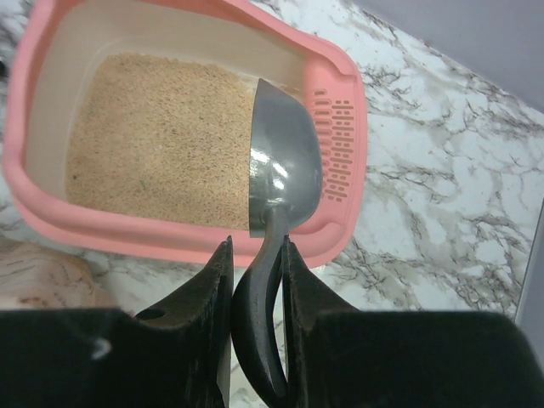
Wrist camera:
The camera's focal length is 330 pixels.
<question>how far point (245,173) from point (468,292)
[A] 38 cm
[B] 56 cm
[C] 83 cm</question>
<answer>A</answer>
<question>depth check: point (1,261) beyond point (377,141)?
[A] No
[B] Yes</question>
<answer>A</answer>
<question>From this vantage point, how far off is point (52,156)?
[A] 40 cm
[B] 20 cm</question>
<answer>A</answer>
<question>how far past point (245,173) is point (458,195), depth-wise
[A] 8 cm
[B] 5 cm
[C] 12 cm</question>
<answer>A</answer>
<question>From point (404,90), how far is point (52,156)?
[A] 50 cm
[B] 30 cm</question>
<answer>A</answer>
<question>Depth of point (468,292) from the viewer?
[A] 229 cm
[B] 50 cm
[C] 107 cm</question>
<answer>B</answer>
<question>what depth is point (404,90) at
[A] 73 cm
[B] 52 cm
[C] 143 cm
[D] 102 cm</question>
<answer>B</answer>
